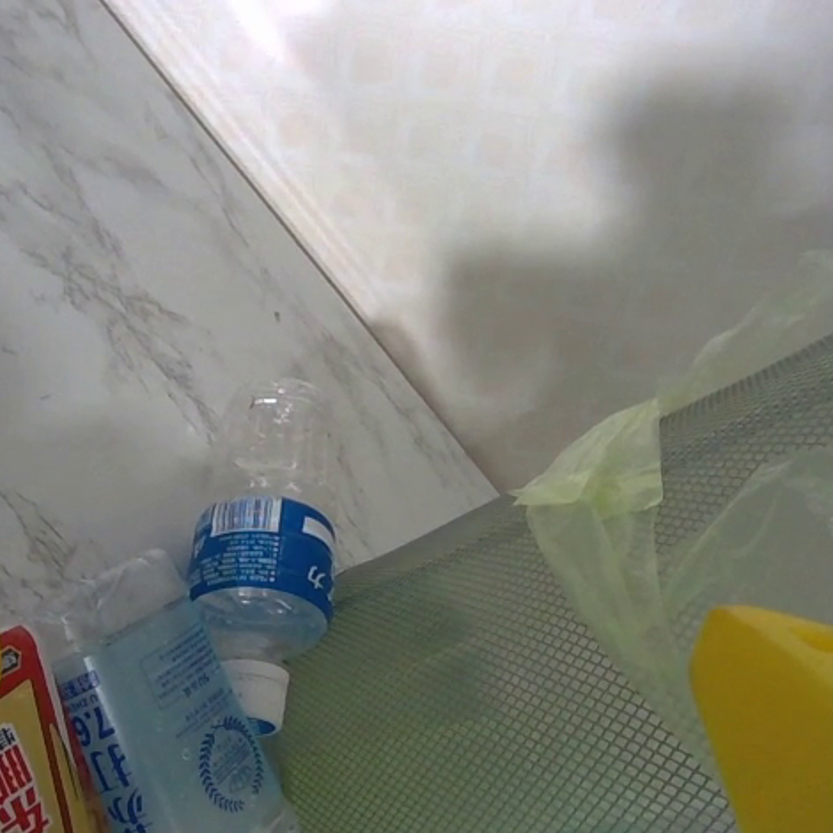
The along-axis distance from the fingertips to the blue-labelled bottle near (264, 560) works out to 14.7 cm.
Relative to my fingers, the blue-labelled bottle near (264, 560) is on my left.
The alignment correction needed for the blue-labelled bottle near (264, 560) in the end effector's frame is 3.2 cm left and 11.3 cm down.
